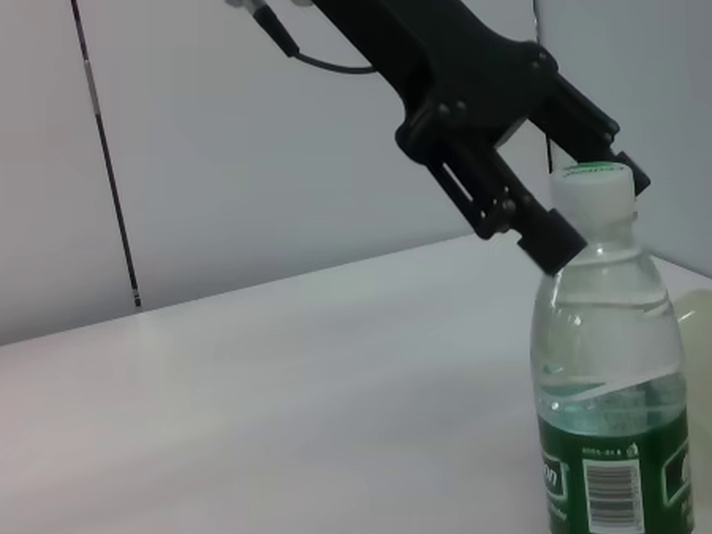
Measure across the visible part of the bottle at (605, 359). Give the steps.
Physical size ≈ 5.7 cm
Opposite edges: (531, 364), (681, 355)
Size in the image = √((681 − 531)² + (364 − 355)²) = 150 px
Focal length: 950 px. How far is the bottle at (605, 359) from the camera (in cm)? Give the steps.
Distance = focal length × physical size / size in the image = 950 × 5.7 / 150 = 36.1 cm
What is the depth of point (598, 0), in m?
0.824
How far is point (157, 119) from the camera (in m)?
0.832
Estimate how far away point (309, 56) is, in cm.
86.5
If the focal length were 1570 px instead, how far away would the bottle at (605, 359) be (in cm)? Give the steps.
Distance = focal length × physical size / size in the image = 1570 × 5.7 / 150 = 59.7 cm
